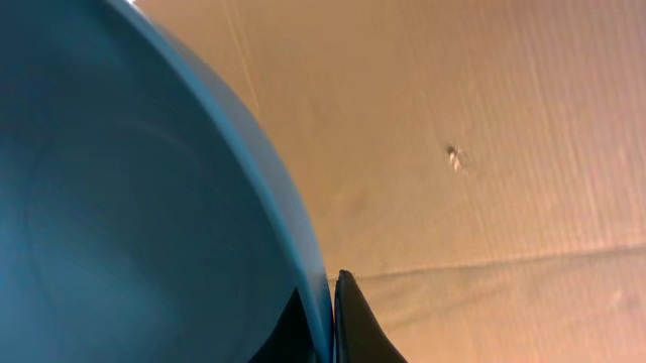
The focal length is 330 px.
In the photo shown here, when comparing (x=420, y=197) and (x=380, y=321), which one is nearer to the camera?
(x=420, y=197)

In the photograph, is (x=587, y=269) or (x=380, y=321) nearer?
(x=587, y=269)

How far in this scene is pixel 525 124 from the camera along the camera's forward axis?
276 mm

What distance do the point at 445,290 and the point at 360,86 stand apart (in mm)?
228

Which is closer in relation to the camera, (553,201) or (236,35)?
(553,201)

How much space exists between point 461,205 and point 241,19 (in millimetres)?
299

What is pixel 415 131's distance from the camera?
31.1 centimetres

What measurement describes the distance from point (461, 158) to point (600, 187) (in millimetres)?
110

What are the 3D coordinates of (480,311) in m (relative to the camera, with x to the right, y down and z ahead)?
(0.164, 0.134, 0.332)

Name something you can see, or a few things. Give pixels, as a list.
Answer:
- blue dish [121, 202]

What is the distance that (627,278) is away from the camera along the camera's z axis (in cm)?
28.2

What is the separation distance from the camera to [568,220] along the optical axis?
0.284 m

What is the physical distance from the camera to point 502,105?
279mm

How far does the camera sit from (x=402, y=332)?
372 millimetres

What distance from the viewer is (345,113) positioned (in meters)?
0.333

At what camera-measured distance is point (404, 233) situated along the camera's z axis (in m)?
0.341

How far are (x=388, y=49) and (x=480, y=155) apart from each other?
0.423 feet

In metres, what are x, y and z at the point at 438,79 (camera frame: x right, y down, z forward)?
(0.106, -0.090, 0.292)
